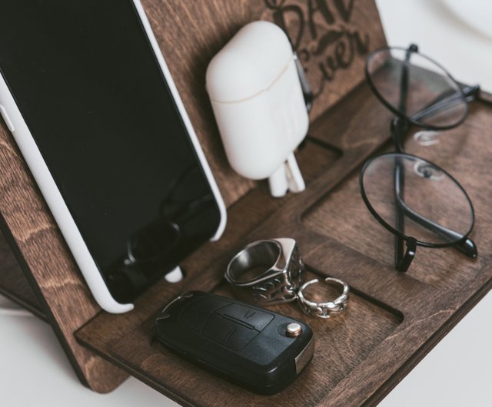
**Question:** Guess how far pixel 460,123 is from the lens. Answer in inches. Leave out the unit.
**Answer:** 23.3

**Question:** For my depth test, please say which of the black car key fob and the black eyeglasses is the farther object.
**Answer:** black eyeglasses

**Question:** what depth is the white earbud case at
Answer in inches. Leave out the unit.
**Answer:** 20.9

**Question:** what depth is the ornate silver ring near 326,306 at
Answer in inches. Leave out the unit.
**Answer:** 19.9

